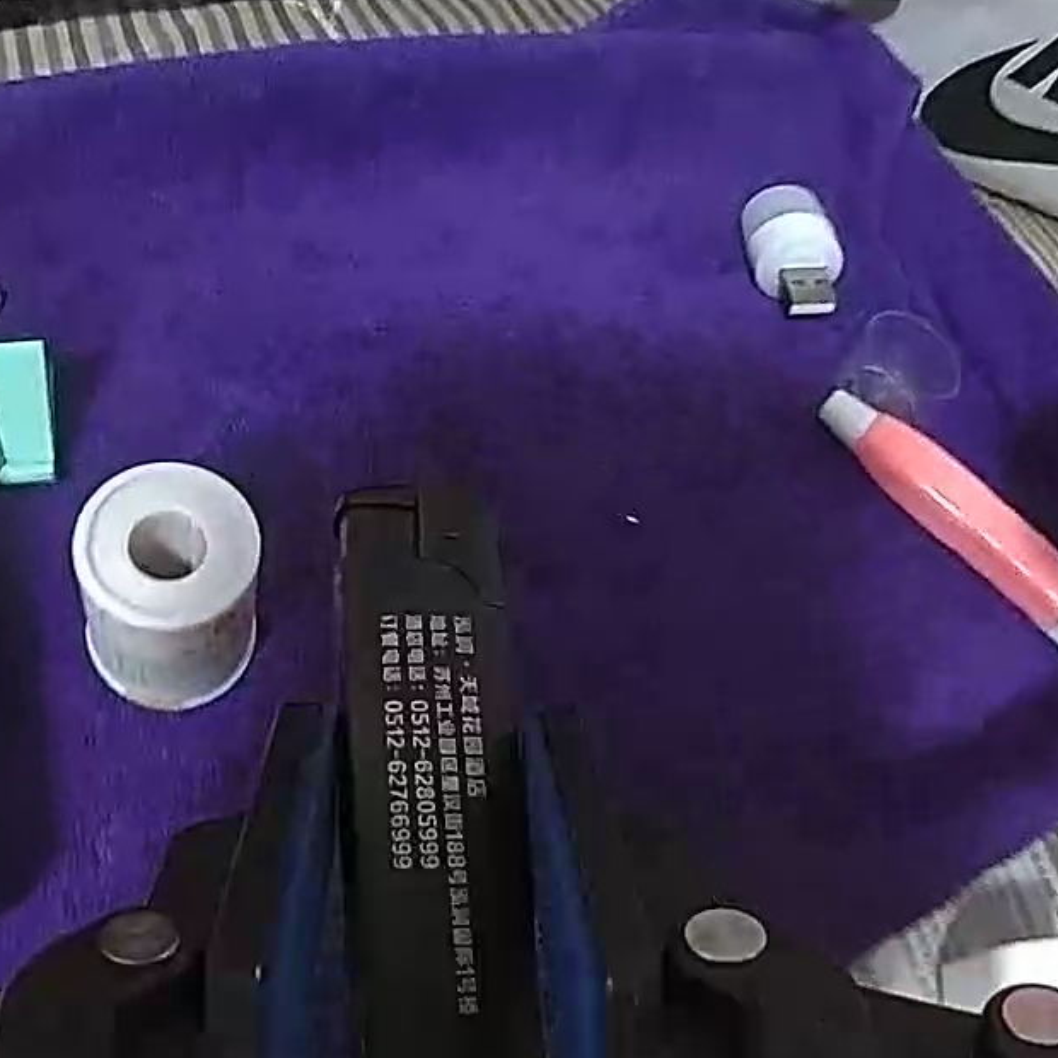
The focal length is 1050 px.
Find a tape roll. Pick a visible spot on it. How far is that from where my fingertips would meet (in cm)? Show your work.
Where the fingertips would meet: at (422, 743), depth ~ 13.1 cm
Tape roll: at (164, 591), depth ~ 15.0 cm
Forward = object depth - fingertip depth = 15.0 - 13.1 = 1.9 cm
Right of the fingertips ~ -3.8 cm
Down from the fingertips ~ -1.7 cm
Distance = sqrt(forward**2 + right**2 + down**2) = sqrt(1.9**2 + (-3.8)**2 + (-1.7)**2) = 4.6 cm
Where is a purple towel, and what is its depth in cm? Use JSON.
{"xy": [442, 239], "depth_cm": 24.3}
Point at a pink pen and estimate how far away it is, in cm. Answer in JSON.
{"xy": [963, 521], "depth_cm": 21.4}
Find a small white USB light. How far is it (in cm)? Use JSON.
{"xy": [789, 239], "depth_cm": 24.3}
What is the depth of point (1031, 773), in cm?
16.3
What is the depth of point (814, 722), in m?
0.190
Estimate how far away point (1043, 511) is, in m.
0.234
